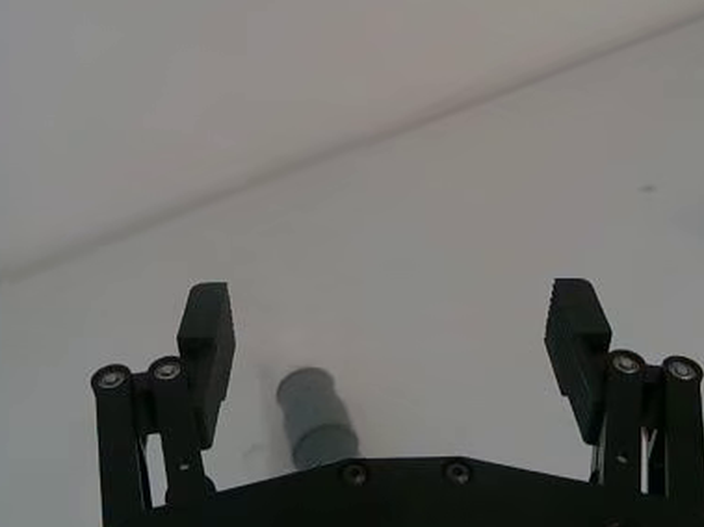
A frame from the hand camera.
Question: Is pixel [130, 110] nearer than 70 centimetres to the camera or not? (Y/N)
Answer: Y

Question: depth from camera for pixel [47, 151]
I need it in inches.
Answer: Somewhere near 14.6 inches.

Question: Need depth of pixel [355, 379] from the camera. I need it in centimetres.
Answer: It's 30.2 centimetres away.

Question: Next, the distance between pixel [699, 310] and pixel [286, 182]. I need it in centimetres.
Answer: ~23.1 centimetres

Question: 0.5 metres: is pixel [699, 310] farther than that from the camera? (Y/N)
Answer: N

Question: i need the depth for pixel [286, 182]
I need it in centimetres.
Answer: 42.7 centimetres.

